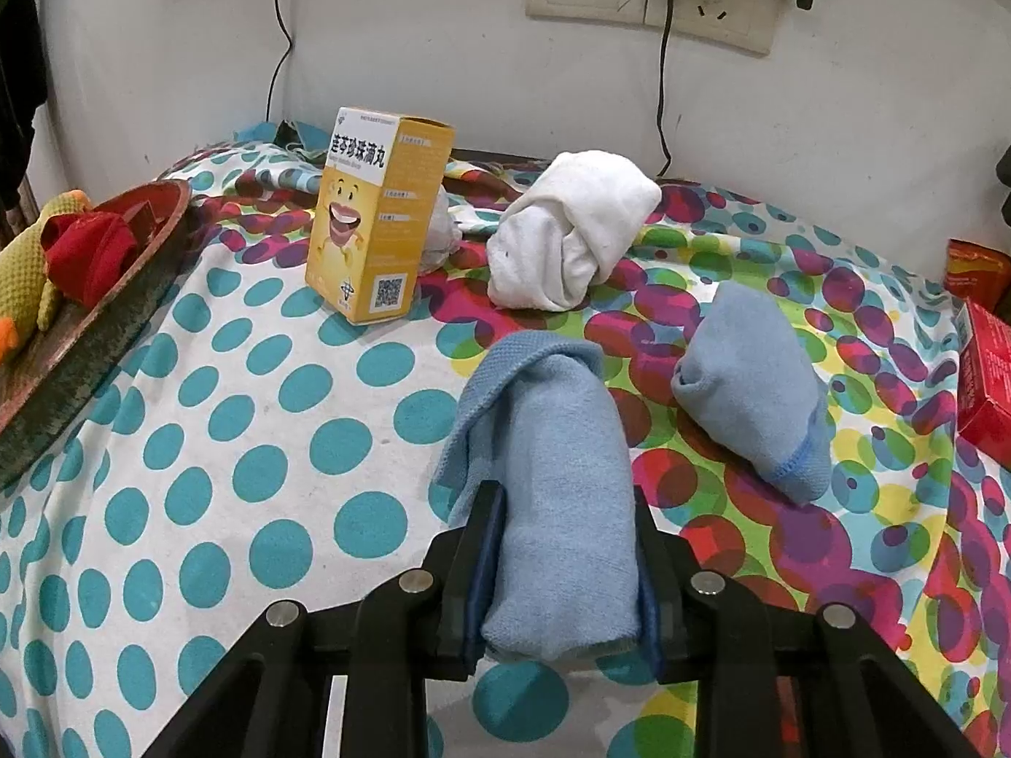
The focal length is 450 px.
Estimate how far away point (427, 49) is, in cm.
28.0
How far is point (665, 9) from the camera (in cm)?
21.2
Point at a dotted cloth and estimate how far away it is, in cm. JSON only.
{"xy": [232, 442], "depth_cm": 14.3}
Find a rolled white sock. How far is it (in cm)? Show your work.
Location: (568, 230)
Opposite edges: (516, 199), (613, 269)
Apparent size = sqrt((613 - 516)^2 + (269 - 199)^2) = 120 px
Physical size ≈ 5.2 cm
Depth = focal length * physical size / apparent size = 450 * 5.2 / 120 = 19.5 cm
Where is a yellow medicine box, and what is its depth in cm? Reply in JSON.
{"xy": [378, 224], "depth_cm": 15.5}
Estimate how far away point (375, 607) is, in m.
0.070
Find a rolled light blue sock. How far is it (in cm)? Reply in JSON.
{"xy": [552, 471], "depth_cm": 9.7}
